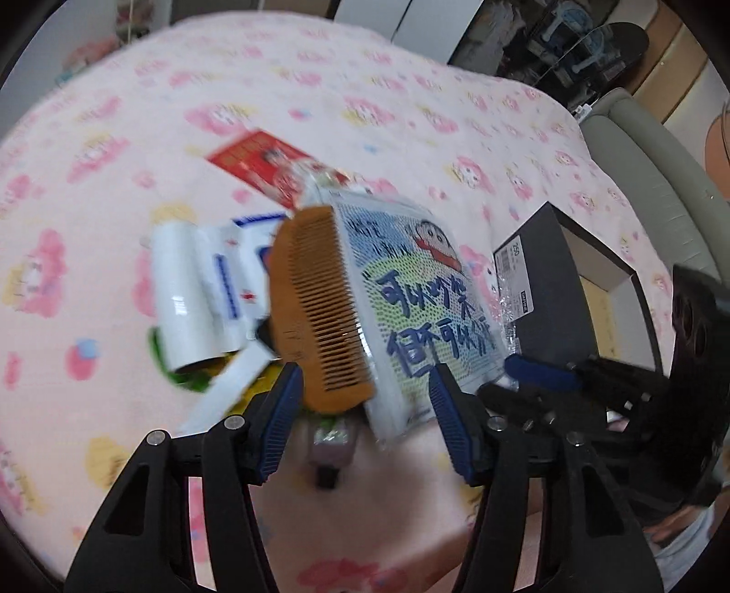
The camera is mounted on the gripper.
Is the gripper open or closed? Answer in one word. Open
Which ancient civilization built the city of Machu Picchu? The Inca civilization built Machu Picchu.
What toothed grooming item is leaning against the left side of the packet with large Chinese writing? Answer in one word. Comb
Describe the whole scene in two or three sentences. A black gripper with two fingers reaches over a pile of small items on a pale surface printed with pink cartoon characters. The pile includes a brown comb, a colorful packet with Chinese writing, a red packet and some white items. An open dark box sits to the right, near a grey-green padded object.
Can you see whether the orange comb at (317, 310) or the spot at (247, 269) is farther from the camera? Answer in a sentence. In terms of distance to the camera, between the orange comb at (317, 310) and the spot at (247, 269) the larger belongs to the spot at (247, 269).
